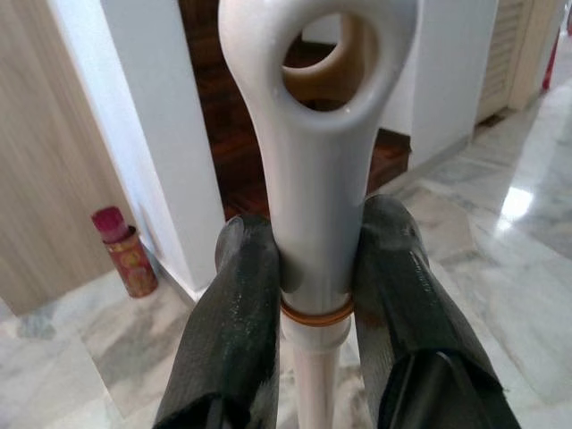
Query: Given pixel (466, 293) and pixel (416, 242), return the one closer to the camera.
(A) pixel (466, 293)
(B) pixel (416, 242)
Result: (B)
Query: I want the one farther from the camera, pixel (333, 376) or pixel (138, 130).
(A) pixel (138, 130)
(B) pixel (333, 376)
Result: (A)
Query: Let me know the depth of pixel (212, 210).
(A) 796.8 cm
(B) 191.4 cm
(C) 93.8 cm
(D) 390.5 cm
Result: (C)
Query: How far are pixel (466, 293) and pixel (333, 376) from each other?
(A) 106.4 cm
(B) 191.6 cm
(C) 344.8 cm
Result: (A)
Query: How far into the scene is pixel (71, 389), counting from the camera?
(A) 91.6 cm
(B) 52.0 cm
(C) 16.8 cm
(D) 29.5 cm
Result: (A)
